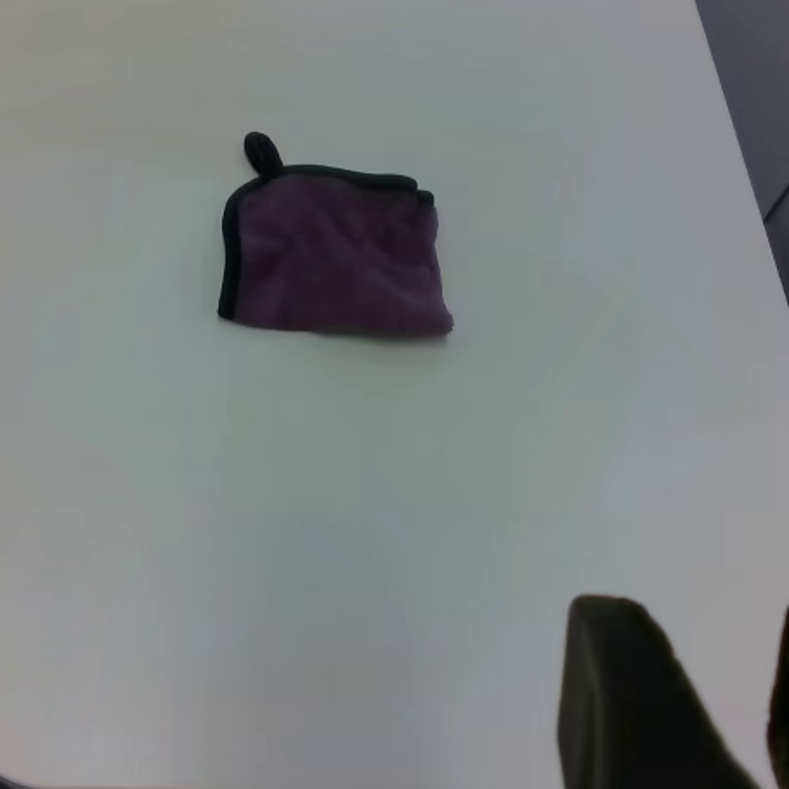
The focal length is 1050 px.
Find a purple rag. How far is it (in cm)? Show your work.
Pixel: (335, 255)
Endpoints: (223, 227), (436, 246)
Size in pixels = sqrt((436 - 223)^2 + (246 - 227)^2) = 214 px
Real size: about 12.1 cm
Depth = focal length * real size / size in pixels = 1050 * 12.1 / 214 = 59.4 cm
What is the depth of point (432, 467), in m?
0.539
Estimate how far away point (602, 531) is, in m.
0.532
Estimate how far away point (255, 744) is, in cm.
45.7
